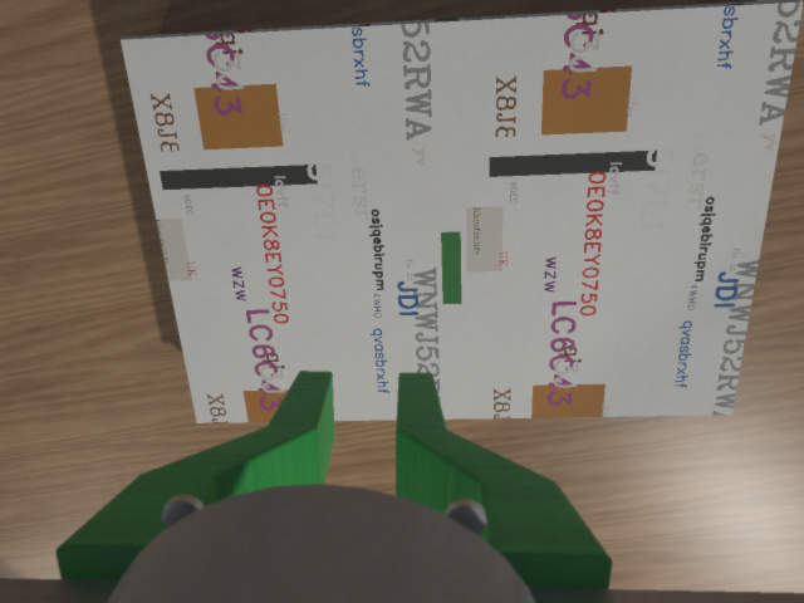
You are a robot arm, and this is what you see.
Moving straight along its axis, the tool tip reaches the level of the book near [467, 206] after 96 millimetres.
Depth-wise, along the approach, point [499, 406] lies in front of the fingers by 99 millimetres.
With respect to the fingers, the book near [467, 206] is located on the right.
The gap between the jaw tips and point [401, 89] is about 119 millimetres.
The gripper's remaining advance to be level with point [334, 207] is 97 millimetres.
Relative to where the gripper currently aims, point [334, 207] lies 18 millimetres left and 30 millimetres up.
